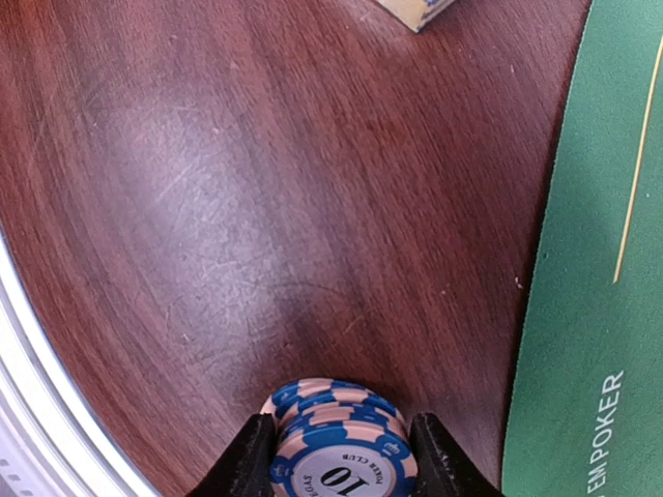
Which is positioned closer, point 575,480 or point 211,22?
point 211,22

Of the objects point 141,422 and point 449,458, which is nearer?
point 449,458

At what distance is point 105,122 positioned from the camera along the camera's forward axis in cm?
9.0

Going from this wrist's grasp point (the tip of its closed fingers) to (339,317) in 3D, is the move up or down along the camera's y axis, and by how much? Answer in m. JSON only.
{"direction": "up", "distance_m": 0.035}

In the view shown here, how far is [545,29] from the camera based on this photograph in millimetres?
85

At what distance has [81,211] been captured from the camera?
9.4cm

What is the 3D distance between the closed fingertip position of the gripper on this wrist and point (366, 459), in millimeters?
24

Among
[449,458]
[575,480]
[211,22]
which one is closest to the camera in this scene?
[449,458]

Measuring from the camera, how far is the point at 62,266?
0.096m

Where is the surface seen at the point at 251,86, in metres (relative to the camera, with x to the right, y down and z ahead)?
(-0.024, -0.044, 0.089)

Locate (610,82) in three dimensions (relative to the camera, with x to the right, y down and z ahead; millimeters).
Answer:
(92, -55, 84)

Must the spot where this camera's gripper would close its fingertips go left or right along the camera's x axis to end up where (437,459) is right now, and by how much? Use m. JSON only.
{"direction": "right", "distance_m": 0.020}

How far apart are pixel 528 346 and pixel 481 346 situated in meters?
0.016

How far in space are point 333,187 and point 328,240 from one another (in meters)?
0.014

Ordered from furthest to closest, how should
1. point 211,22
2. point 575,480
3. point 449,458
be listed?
point 575,480, point 211,22, point 449,458

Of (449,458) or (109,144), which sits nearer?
(449,458)

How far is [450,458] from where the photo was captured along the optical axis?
62mm

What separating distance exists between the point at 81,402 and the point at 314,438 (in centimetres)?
10.4

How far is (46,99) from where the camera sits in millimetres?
88

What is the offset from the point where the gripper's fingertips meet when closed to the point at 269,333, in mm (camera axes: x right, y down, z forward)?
(-21, -29, 6)

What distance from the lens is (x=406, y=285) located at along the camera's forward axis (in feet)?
0.315

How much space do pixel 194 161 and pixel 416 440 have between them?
0.094 metres

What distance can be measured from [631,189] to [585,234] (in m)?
0.027

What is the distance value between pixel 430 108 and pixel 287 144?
0.132ft

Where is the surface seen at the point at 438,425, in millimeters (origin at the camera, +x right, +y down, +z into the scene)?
(25, 44, 76)

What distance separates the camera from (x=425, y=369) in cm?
10.0

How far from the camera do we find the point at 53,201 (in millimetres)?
93
